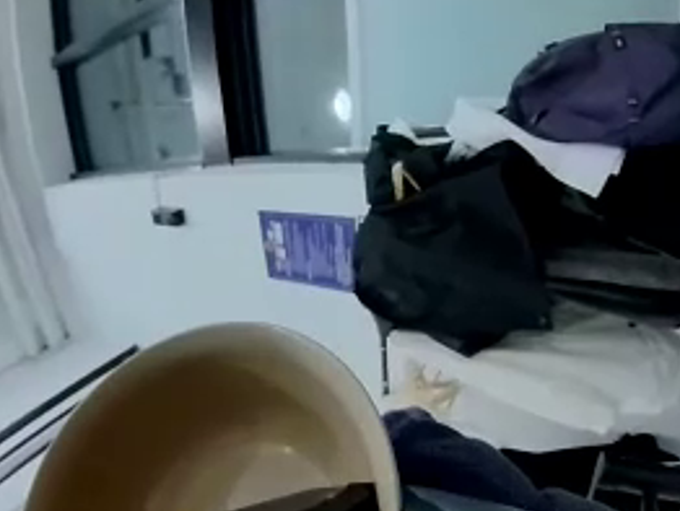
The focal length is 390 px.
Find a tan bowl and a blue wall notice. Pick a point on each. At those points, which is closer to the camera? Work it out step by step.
Tan bowl: at (221, 418), depth ≈ 13.7 cm
Blue wall notice: at (310, 247), depth ≈ 144.5 cm
Compare the depths: 13.7 < 144.5
Closer: tan bowl
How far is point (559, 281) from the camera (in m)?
0.77
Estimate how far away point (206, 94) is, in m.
1.67
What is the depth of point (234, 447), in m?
0.14
